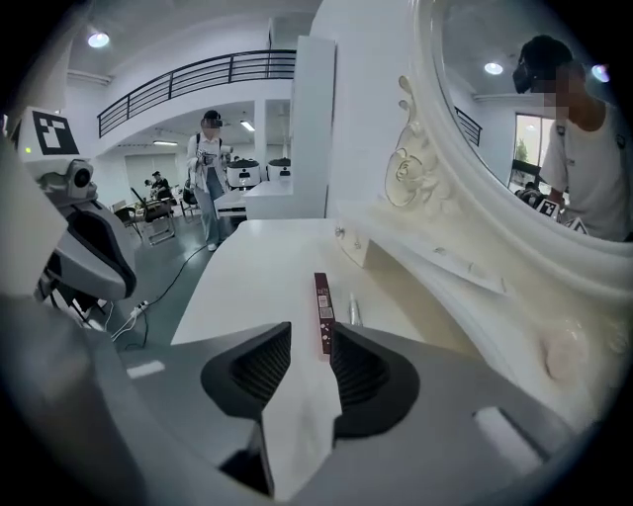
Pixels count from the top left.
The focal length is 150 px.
Query: When you look at this picture and think about how far things are from the camera, which would you say is nearer, the box near (323, 307) or pixel (432, 285)?
Result: Pixel (432, 285)
Query: When you look at this picture and think about how far things are from the camera, which would you say is nearer, the tube near (355, 309) or pixel (374, 372)?
Result: Pixel (374, 372)
Query: When you look at this picture and think about how far things are from the camera, which would you say is nearer, pixel (273, 165) or pixel (305, 211)?
Result: Pixel (305, 211)
Query: When you look at this picture and think about how far things are from the camera, which would you say is nearer, pixel (183, 259) or pixel (364, 182)?
Result: Pixel (364, 182)
Query: How far from the camera would you say pixel (411, 204) is in centimetres?
Result: 26.1 cm
